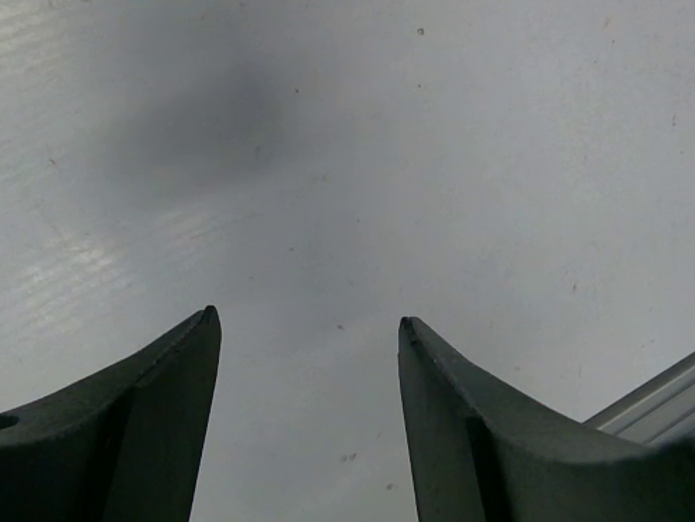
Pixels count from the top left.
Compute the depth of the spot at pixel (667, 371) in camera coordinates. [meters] approximately 0.398 m
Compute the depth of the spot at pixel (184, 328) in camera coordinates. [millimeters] approximately 126 mm
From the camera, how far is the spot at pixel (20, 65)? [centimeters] approximately 18.9 cm
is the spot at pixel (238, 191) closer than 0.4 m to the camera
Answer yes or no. yes
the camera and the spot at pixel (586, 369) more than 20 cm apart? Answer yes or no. yes
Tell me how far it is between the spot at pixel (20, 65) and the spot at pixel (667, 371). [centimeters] approximately 42.8 cm
